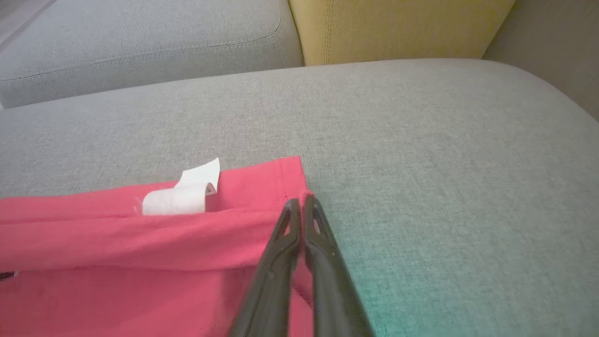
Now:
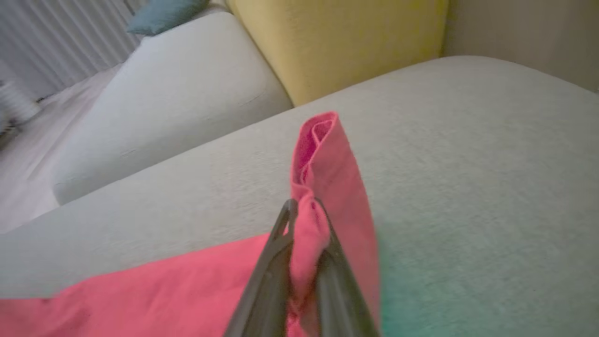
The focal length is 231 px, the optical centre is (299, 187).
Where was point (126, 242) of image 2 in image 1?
[45, 191]
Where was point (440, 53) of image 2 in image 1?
[483, 55]
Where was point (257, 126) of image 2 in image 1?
[253, 78]
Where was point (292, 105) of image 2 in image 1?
[303, 61]
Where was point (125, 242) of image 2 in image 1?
[44, 192]
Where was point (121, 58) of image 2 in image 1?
out of view
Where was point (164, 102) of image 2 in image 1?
[149, 10]
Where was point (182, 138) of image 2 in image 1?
[161, 63]
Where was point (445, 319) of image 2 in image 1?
out of view
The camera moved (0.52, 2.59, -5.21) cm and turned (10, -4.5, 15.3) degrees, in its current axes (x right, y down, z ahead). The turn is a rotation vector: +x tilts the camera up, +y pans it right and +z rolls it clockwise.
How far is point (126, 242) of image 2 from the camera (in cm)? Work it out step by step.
Same point in image 1: (45, 191)
Lens distortion: too large to triangulate
Depth by eye: about 22.0 cm
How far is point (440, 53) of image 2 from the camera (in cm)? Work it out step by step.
Same point in image 1: (483, 55)
Lens distortion: too large to triangulate
Depth by eye: about 45.0 cm
